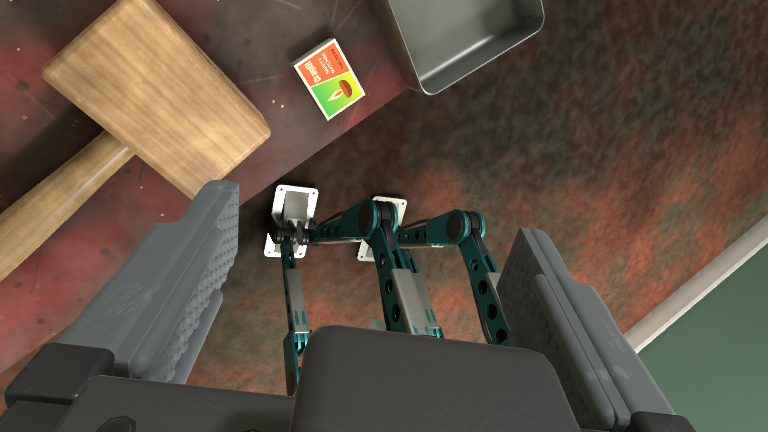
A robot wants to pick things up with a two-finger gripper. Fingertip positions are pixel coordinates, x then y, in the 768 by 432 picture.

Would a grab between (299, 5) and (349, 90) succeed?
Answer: No

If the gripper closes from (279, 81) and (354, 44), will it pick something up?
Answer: Yes

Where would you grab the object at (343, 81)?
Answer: [[296, 99], [357, 58]]

